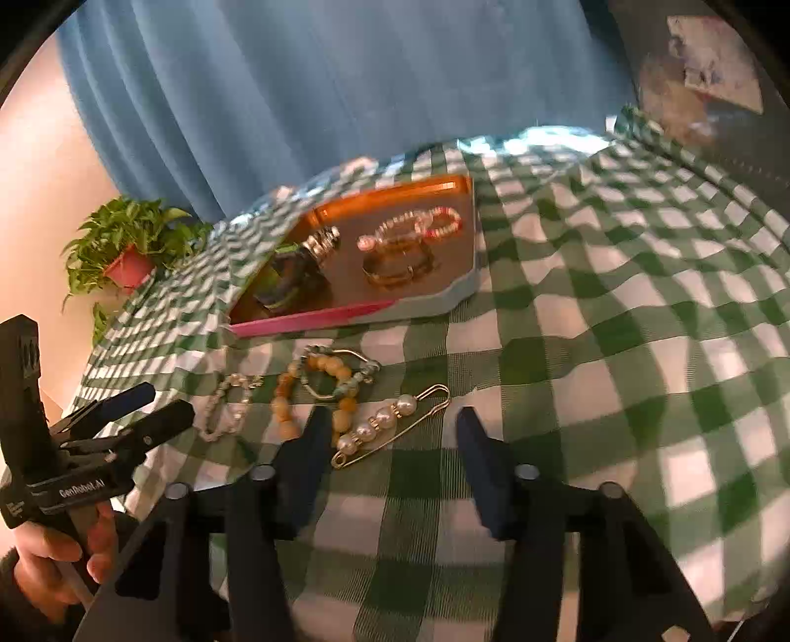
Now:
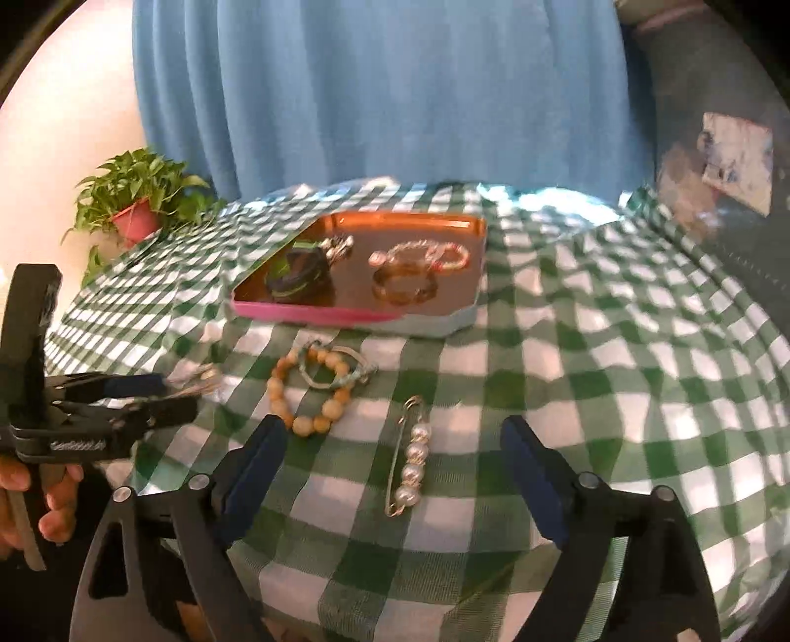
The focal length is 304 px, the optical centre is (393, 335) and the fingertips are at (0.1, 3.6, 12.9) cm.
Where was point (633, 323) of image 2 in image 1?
[652, 253]
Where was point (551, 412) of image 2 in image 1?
[578, 377]
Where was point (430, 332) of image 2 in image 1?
[431, 311]
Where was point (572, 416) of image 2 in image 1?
[603, 377]
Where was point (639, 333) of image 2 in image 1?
[661, 263]
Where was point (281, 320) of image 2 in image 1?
[279, 333]
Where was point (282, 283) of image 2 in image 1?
[274, 293]
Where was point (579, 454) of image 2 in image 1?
[618, 421]
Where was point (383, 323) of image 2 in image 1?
[381, 312]
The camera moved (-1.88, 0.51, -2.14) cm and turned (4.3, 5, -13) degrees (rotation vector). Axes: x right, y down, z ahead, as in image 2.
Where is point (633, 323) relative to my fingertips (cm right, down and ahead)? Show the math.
In image 1: (652, 253)
Lens distortion: too large to triangulate
Depth by eye ≈ 20.3 cm
Right of the camera ≈ 20.9 cm
Down from the camera ≈ -1.0 cm
From the fingertips = (right, down, depth) − fingertips = (20.9, -1.0, 20.3) − (0.1, 3.6, 12.9) = (20.8, -4.6, 7.4) cm
Is that point where the fingertips would close? no
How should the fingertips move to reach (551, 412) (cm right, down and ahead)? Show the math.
In image 1: (578, 377)
Lens distortion: significant, but it mostly cancels in the depth
Without the rotation = (578, 377) rotated by (-4.3, -5, 13) degrees = (530, 435)
Shift in y = 435 − 412 = 23 px
Pixels from centre = 435 − 335 = 100 px
Depth = (focal length × move down − pixels from centre × move ahead) / shift = (304 × 0.51 − 100 × (-2.14)) / 23 = (155.04 − (-214)) / 23 = 369.04 / 23 = 16.0 cm
Right of the camera ≈ 9.4 cm
Down from the camera ≈ 4.6 cm
From the fingertips = (right, down, depth) − fingertips = (9.4, 4.6, 16.0) − (0.1, 3.6, 12.9) = (9.3, 1.0, 3.1) cm
Is that point where the fingertips would close? no
